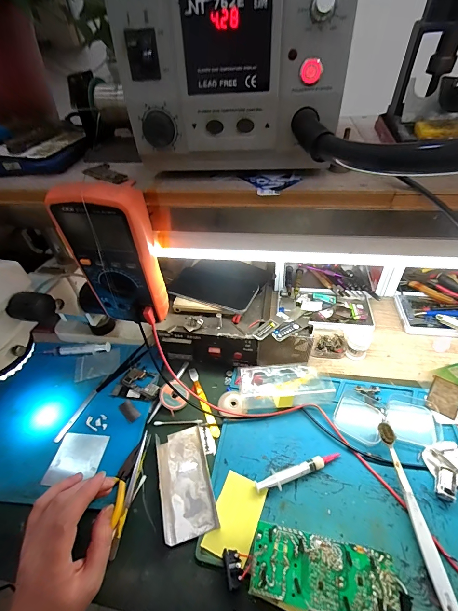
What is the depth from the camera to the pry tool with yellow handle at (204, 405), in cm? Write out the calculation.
Edge pixels: (190, 369), (217, 438)
Real size parallel to the image plane ≈ 11.6 cm
Size in pixels = √((217 − 190)² + (438 − 369)²) = 74 px
Focal length ≈ 290 px
Distance from the camera = focal length × real size ÷ size in pixels = 290 × 11.6 ÷ 74 = 45.5 cm
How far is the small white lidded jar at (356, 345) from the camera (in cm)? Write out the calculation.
Edge pixels: (356, 325), (356, 360)
Real size parallel to the image plane ≈ 5.9 cm
Size in pixels = 360 − 325 = 35 px
Distance from the camera = focal length × real size ÷ size in pixels = 290 × 5.9 ÷ 35 = 48.9 cm
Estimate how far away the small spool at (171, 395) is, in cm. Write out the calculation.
Edge pixels: (162, 386), (185, 406)
Real size parallel to the image plane ≈ 4.8 cm
Size in pixels = √((185 − 162)² + (406 − 386)²) = 30 px
Distance from the camera = focal length × real size ÷ size in pixels = 290 × 4.8 ÷ 30 = 46.4 cm
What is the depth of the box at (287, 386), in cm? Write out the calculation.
Edge pixels: (240, 392), (332, 383)
Real size parallel to the image plane ≈ 13.9 cm
Size in pixels = √((332 − 240)² + (392 − 383)²) = 92 px
Distance from the camera = focal length × real size ÷ size in pixels = 290 × 13.9 ÷ 92 = 43.8 cm
